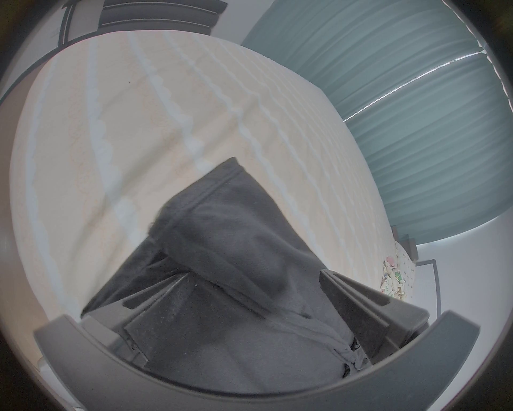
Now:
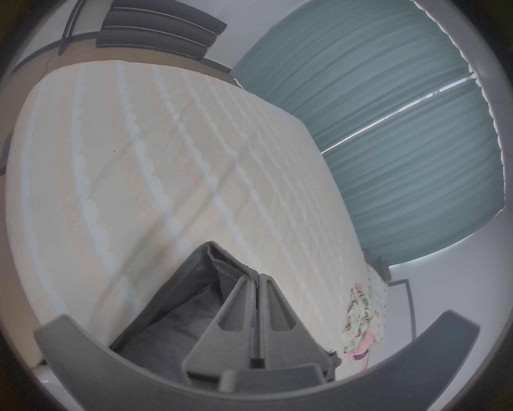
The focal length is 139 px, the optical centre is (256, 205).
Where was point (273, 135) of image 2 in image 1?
[293, 91]
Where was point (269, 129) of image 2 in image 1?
[288, 86]
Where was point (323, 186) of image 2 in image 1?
[349, 149]
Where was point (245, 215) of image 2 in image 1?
[275, 150]
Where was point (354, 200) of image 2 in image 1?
[380, 172]
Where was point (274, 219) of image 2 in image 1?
[307, 162]
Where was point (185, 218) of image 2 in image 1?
[206, 138]
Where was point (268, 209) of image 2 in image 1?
[299, 151]
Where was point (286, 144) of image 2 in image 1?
[308, 102]
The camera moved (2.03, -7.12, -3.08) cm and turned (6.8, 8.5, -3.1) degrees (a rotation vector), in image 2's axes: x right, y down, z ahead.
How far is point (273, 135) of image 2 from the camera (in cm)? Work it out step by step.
Same point in image 1: (293, 91)
Lens distortion: too large to triangulate
Depth ≈ 43.9 cm
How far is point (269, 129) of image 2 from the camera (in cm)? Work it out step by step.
Same point in image 1: (288, 86)
Lens distortion: too large to triangulate
Depth ≈ 43.5 cm
